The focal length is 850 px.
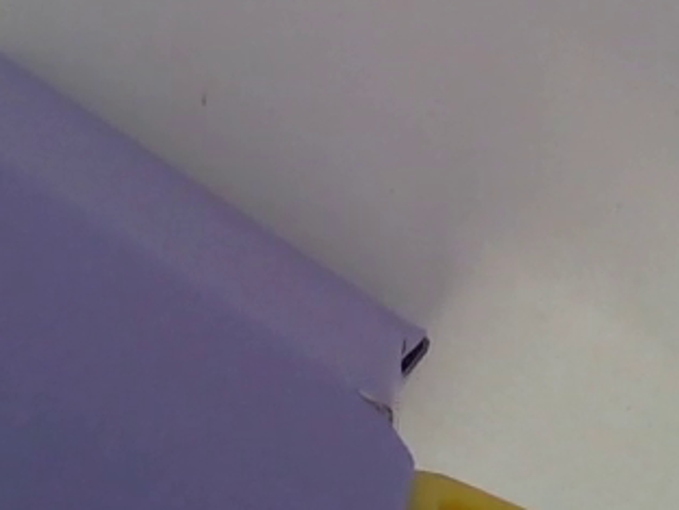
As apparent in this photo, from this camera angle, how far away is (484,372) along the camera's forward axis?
0.714 ft

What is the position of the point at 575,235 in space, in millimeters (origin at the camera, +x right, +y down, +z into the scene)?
(60, -5, 214)

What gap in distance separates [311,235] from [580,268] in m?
0.070

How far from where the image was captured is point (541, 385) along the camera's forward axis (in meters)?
0.216

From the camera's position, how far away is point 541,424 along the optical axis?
0.216 m

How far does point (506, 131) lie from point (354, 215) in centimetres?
4.5

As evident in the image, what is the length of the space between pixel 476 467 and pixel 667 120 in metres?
0.101

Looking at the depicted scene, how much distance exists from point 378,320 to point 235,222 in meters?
0.045

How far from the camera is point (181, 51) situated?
0.746 feet

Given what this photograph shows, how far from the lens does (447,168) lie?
0.218 meters

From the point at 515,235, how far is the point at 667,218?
1.52 inches

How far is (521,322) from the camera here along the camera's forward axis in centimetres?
21.6

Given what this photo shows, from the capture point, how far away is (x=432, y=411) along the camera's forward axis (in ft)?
0.720

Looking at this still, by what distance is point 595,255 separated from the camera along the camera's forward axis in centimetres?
21.3

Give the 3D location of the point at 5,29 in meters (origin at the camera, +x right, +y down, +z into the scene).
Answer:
(-0.092, -0.062, 0.234)

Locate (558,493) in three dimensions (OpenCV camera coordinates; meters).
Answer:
(0.056, 0.060, 0.216)

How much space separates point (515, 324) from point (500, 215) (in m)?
0.028

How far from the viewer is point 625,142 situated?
212 millimetres
